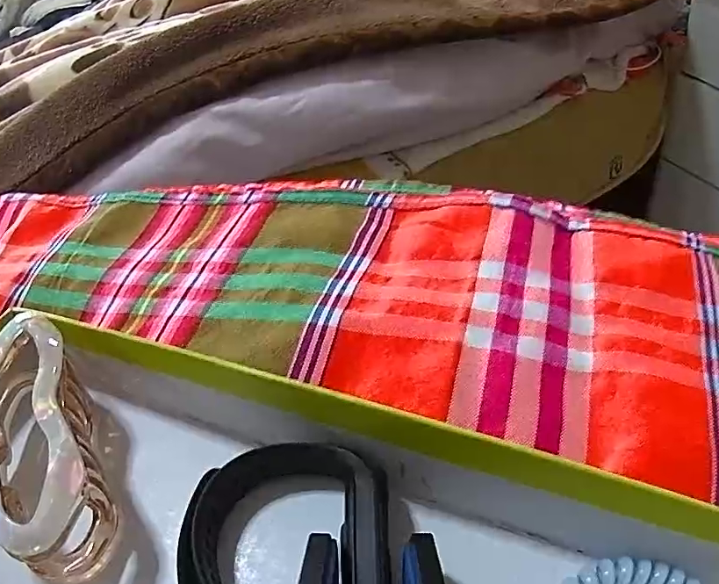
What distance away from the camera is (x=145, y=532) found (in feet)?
0.447

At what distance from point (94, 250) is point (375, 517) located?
198mm

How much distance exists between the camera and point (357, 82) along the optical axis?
0.445 m

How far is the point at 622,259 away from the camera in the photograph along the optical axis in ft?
0.619

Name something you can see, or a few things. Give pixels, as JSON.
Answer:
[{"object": "black band", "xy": [281, 468]}]

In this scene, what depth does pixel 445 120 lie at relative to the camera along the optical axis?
49.3 centimetres

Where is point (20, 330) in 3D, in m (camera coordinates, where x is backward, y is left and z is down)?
(-0.159, 0.115, 0.007)

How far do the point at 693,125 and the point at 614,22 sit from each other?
0.188 m

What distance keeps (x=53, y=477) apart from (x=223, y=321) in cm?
8.8

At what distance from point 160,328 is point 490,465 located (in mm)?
135

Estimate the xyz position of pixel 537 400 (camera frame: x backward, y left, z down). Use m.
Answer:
(-0.152, -0.053, 0.031)

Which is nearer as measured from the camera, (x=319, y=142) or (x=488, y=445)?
(x=488, y=445)

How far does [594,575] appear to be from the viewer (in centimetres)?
10.7

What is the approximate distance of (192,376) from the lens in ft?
0.482

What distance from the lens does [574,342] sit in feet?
0.546

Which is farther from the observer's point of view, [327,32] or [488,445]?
[327,32]

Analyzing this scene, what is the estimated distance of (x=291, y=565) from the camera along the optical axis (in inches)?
4.93

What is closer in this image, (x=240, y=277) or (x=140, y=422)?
(x=140, y=422)
